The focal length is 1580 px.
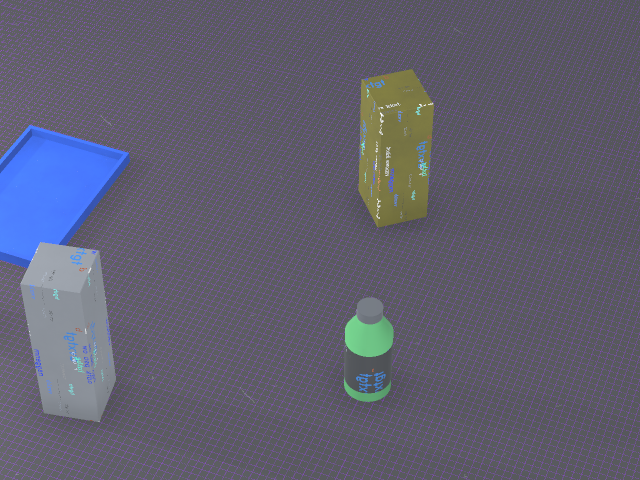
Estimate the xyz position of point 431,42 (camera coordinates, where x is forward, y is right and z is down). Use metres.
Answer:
(2.366, 0.167, -0.295)

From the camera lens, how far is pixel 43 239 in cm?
205.1

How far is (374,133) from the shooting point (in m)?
1.990

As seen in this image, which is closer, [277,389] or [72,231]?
[277,389]

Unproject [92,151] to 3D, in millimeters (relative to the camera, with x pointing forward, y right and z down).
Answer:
(2175, -313, -122)

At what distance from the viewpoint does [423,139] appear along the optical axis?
6.532 feet

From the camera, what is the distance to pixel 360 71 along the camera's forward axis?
2314mm

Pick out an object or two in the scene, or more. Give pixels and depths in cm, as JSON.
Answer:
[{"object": "bottle", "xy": [368, 352], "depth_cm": 179.8}]

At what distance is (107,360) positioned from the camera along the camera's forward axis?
6.003ft

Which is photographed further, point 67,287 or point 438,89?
point 438,89

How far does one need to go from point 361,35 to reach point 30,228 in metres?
0.614

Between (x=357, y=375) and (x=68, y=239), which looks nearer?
(x=357, y=375)

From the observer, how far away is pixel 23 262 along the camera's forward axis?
201.2 cm

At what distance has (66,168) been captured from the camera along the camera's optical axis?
215.2 cm

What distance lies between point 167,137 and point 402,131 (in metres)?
0.393

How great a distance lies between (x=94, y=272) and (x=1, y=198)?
1.413ft

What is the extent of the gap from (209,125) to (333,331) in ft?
1.414

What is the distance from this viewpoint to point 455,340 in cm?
192.8
